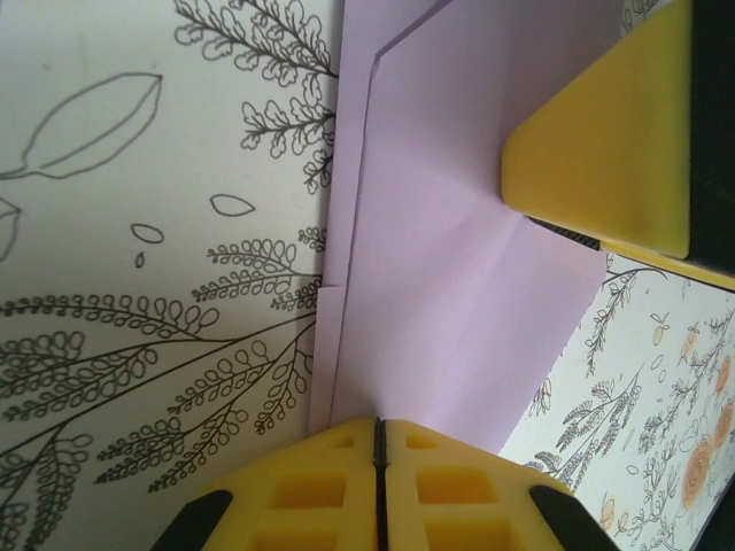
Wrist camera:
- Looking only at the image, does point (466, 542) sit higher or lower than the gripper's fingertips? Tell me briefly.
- Point (466, 542) is lower in the image.
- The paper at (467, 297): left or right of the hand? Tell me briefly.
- Right, as far as I can tell.
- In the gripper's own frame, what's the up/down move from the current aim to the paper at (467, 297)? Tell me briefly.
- Move 2.2 cm up.
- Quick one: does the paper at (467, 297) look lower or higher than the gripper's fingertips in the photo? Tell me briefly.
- The paper at (467, 297) is higher in the photo.
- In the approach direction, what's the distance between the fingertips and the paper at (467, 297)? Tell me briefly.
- 2.1 cm forward.
